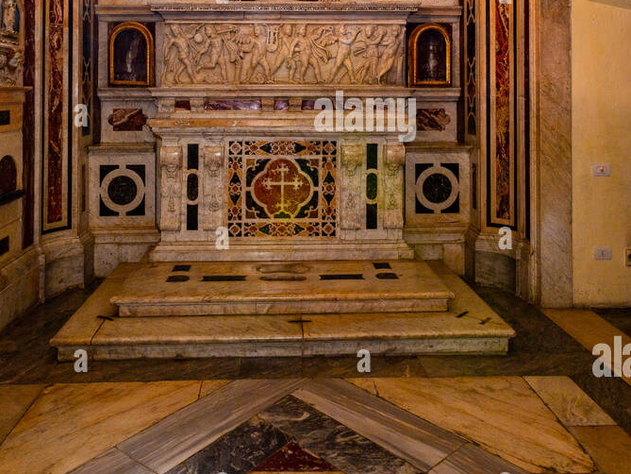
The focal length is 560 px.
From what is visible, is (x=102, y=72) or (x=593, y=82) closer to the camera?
(x=593, y=82)

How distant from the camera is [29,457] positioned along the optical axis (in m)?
3.58

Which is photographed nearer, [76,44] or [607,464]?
[607,464]

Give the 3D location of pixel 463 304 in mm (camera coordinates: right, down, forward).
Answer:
(1414, 616, 5347)

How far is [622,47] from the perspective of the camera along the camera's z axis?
529 cm

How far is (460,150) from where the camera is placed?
694 cm

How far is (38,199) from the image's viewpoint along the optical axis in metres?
6.23

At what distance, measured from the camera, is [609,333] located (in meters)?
5.17

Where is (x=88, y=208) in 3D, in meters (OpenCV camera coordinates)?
(-2.76, -0.40, 7.24)

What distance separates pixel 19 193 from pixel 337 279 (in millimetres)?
3271

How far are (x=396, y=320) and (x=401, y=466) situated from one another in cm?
186

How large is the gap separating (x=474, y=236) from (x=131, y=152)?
14.4 ft

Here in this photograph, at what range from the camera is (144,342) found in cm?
483

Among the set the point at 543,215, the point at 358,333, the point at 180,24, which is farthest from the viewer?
the point at 180,24

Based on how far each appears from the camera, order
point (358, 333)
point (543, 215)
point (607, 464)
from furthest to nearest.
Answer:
point (543, 215), point (358, 333), point (607, 464)

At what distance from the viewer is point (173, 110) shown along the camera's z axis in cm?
680

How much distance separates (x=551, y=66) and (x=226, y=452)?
4.61 metres

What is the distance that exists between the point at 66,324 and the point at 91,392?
1.03 metres

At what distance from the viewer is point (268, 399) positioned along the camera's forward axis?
409 cm

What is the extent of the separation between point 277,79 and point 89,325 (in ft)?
11.4

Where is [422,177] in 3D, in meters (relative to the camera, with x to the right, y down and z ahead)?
(1.38, -0.78, 7.06)

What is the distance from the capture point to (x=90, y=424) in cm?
390

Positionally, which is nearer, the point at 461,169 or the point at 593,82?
the point at 593,82
